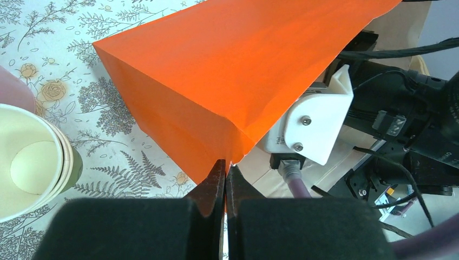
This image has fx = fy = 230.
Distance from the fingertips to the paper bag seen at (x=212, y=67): 6.4 centimeters.
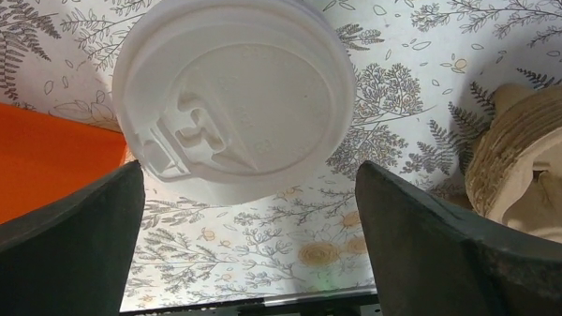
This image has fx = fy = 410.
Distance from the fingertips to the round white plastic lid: 3.6 centimeters.
